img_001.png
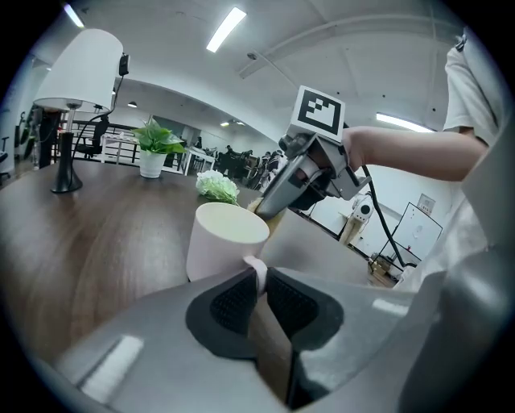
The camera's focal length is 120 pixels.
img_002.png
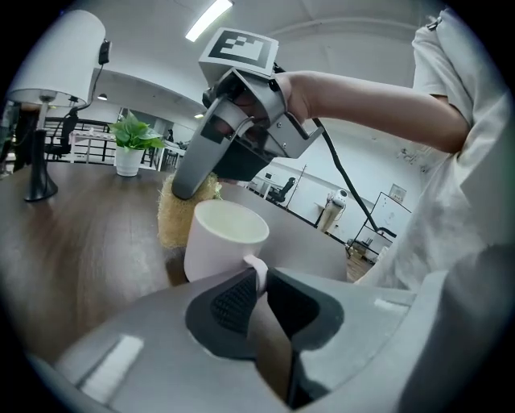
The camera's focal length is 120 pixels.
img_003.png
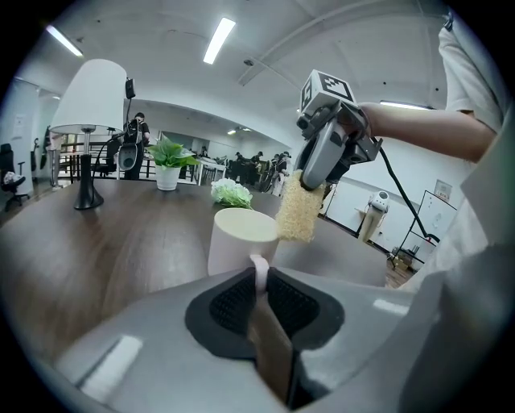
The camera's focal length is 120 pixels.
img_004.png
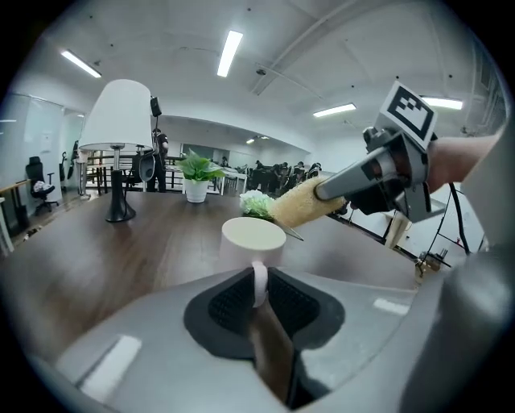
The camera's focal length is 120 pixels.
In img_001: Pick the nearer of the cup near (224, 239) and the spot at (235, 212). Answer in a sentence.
The cup near (224, 239) is the nearer one.
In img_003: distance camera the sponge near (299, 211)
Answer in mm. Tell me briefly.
138 mm or so.
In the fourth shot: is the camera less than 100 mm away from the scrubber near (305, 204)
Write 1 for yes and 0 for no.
0
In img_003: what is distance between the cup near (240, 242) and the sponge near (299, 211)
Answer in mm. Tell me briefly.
~75 mm
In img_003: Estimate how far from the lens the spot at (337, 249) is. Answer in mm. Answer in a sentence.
That's 331 mm.
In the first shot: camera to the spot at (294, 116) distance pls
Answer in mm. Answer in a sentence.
It's about 115 mm away.
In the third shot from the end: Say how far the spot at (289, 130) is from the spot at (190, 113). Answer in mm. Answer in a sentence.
I'd say 4738 mm.
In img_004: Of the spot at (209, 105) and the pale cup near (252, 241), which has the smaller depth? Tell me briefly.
The pale cup near (252, 241).
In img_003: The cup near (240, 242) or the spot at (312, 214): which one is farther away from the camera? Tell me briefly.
the spot at (312, 214)
